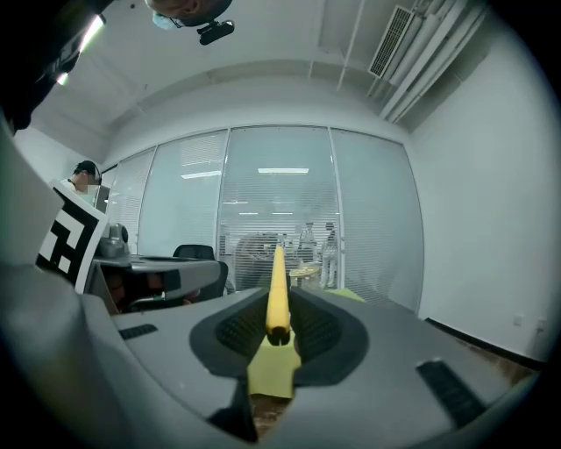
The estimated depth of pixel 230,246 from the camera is 105.3 cm.
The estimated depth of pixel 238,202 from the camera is 109.3 cm.
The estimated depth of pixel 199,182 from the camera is 111.1 cm.
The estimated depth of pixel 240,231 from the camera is 106.6 cm.
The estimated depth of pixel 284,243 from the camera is 105.2 cm.
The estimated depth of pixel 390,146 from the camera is 114.5 cm.
